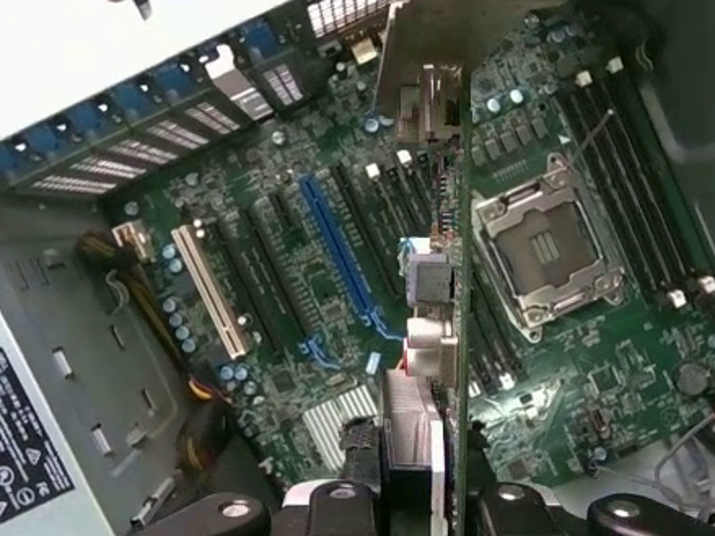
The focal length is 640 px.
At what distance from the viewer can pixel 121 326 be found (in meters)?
0.358

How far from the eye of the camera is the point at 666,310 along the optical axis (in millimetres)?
394

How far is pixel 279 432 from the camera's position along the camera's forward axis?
0.405 m

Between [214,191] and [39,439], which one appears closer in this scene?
[39,439]

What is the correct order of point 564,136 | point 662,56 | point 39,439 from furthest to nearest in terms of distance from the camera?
1. point 564,136
2. point 662,56
3. point 39,439

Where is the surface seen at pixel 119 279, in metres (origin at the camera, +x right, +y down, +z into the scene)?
(-0.135, 0.006, 0.369)

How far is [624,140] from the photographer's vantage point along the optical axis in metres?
0.387

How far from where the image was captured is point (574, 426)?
1.316 feet

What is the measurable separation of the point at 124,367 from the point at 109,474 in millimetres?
74

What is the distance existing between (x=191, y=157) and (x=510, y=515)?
0.337 meters

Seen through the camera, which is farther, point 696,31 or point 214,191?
point 214,191

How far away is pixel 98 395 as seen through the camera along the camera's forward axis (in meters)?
0.303

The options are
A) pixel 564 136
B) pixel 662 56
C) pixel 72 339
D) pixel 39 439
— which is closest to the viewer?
pixel 39 439

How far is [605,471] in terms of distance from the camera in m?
0.403

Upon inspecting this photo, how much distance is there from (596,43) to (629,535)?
0.356 m

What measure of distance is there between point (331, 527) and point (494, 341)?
0.313 meters

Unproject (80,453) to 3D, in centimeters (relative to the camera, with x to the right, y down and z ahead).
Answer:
(-11.4, 7.7, 26.8)

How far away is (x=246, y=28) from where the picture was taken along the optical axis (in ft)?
0.892

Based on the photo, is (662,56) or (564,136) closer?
(662,56)

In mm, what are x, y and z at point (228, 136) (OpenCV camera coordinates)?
(-77, -80, 388)

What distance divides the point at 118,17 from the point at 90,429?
0.266 m

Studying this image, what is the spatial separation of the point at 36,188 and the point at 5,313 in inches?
3.08

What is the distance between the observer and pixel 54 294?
0.306m
